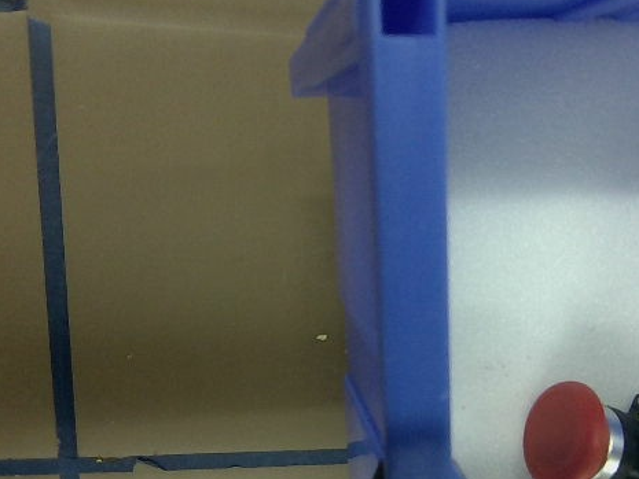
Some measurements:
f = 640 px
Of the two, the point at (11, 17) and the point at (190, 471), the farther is the point at (190, 471).
